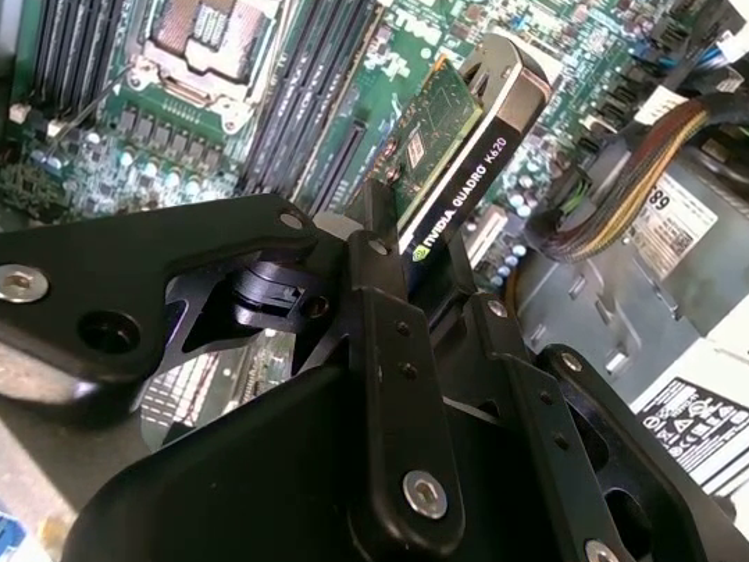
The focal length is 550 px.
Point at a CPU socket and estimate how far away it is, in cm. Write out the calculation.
Position in the image: (216, 9)
Edge pixels: (136, 4), (280, 51)
Size in pixels = √((280 − 136)² + (51 − 4)²) = 151 px
Actual size ≈ 7.8 cm
Depth = focal length × actual size / size in pixels = 550 × 7.8 / 151 = 28.4 cm
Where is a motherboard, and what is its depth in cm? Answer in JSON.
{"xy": [207, 57], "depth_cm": 30.0}
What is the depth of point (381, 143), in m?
0.33
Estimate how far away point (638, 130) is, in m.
0.28
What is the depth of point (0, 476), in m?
0.06
